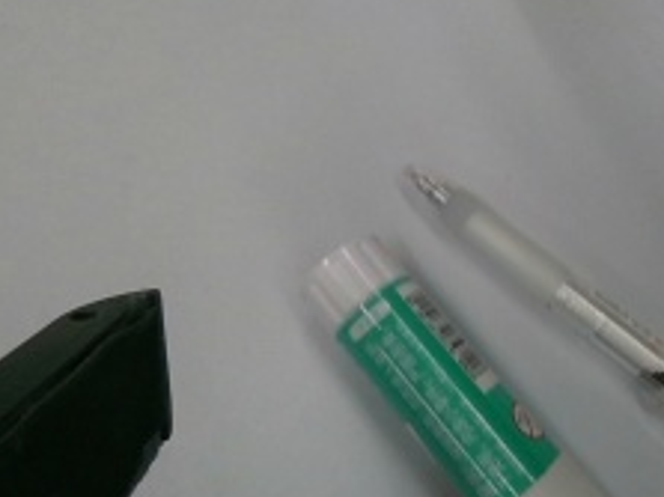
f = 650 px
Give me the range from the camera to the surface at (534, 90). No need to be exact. From the viewpoint of this photo, the surface at (534, 90) is 18 cm away.
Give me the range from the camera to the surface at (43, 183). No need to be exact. From the viewpoint of this photo, the surface at (43, 183) is 20 cm away.
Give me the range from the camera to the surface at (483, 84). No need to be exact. From the viewpoint of this photo, the surface at (483, 84) is 19 cm away.
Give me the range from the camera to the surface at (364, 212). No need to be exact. From the viewpoint of this photo, the surface at (364, 212) is 18 cm away.
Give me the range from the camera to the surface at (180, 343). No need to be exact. From the viewpoint of this photo, the surface at (180, 343) is 18 cm away.
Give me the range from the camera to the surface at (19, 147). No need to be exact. From the viewpoint of this photo, the surface at (19, 147) is 20 cm away.
